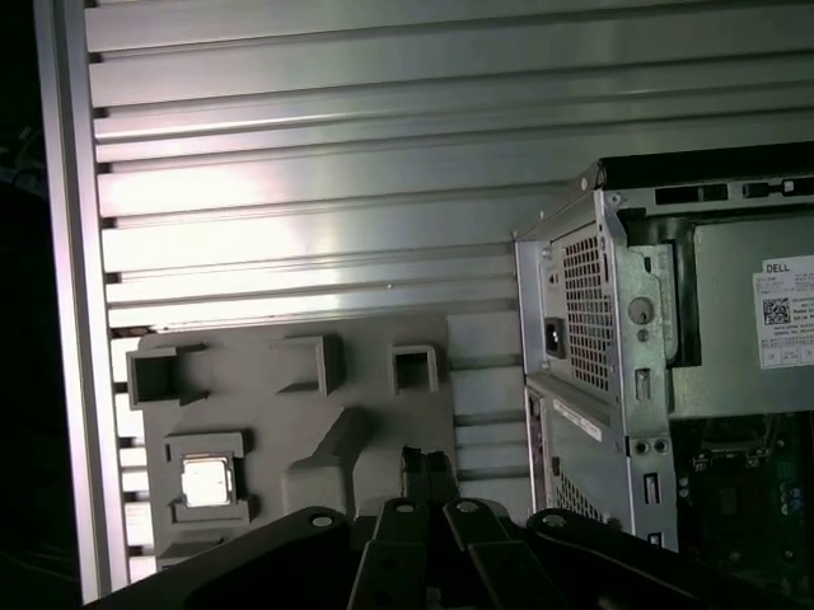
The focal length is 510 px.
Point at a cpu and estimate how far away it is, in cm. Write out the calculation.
Pixel: (206, 481)
Endpoints: (182, 482), (233, 478)
Span in pixels = sqrt((233 - 182)^2 + (482 - 478)^2) = 51 px
Physical span ≈ 3.5 cm
Distance from the camera = focal length * physical span / span in pixels = 510 * 3.5 / 51 = 35.0 cm
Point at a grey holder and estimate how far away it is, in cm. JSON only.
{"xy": [255, 380], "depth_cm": 35.3}
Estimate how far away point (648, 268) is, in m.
0.18
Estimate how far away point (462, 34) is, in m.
0.35
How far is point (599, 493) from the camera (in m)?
0.22
